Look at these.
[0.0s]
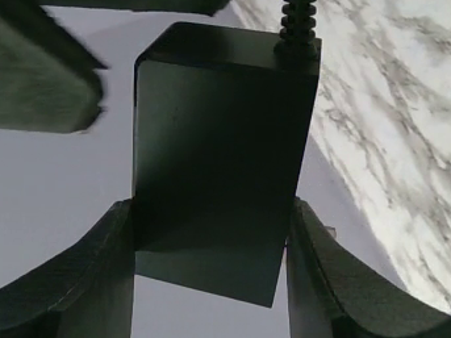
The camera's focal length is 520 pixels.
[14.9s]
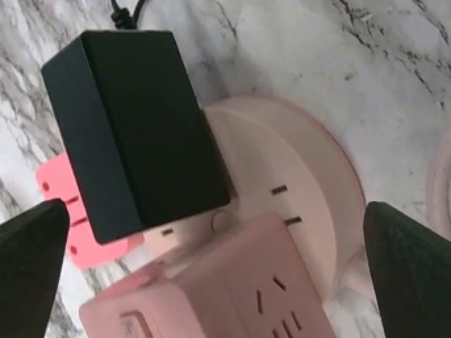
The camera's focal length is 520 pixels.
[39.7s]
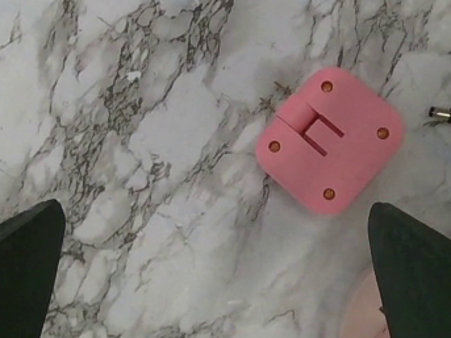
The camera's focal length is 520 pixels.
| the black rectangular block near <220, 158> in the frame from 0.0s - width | 4.2 cm |
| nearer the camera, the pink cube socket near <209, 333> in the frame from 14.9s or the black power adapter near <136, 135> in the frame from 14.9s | the pink cube socket |
